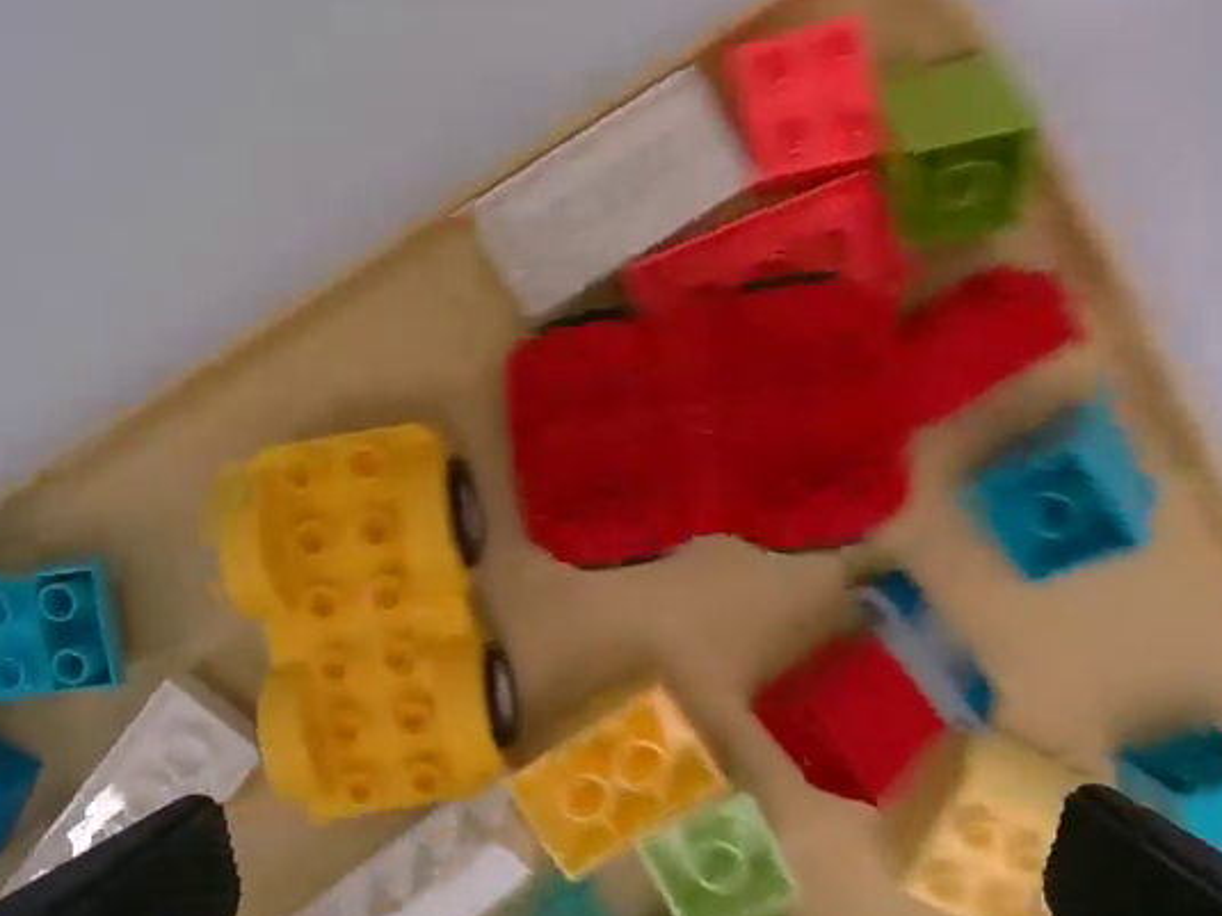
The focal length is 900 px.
[request] narrower than 0.69 inches, the red block near (807,97)?
A: No
B: Yes
[reply] A
[request] How far does the red block near (807,97) lie from the point of view of this shot?
A: 8.4 inches
B: 0.9 inches
C: 4.0 inches
D: 1.9 inches
[reply] A
